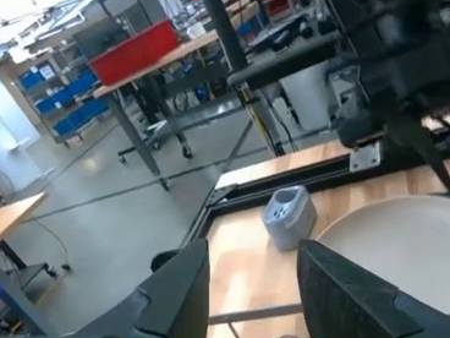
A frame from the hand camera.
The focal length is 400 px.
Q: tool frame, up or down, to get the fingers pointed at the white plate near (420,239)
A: Go down.
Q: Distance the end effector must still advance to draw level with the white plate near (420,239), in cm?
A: About 28.8 cm along the axis.
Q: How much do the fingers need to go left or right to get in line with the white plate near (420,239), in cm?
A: 20.8 cm right, approximately.
